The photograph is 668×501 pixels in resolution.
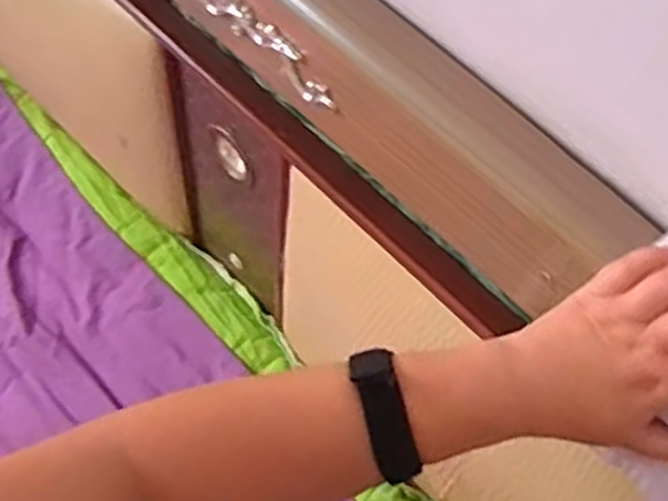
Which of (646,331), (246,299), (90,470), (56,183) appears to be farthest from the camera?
(56,183)

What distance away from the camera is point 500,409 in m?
0.401

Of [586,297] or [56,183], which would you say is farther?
[56,183]

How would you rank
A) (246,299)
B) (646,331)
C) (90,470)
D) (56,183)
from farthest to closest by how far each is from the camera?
(56,183) > (246,299) > (646,331) > (90,470)

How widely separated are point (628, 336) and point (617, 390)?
29 mm

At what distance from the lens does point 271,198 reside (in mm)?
781

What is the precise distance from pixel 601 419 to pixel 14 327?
2.883 feet

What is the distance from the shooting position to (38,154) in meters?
1.148

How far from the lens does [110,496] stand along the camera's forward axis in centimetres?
34.5

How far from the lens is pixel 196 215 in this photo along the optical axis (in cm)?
99.4

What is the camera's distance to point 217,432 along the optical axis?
0.365 metres

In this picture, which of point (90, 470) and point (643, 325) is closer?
point (90, 470)

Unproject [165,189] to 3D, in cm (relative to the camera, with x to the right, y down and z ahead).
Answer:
(-21.1, -8.1, 104.1)

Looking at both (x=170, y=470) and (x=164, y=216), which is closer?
(x=170, y=470)

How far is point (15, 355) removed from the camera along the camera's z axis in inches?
42.32

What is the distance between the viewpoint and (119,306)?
104.7 centimetres

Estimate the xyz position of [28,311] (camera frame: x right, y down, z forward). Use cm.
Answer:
(-38.9, 7.7, 108.9)

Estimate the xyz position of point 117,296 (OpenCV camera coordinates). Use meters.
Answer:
(-0.270, 0.057, 1.055)

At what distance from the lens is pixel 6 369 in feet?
3.530

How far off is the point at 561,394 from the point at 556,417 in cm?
1.3

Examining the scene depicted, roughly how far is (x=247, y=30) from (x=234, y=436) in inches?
12.88

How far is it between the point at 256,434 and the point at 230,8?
341 mm

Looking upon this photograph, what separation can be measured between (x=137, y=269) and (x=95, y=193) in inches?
4.98
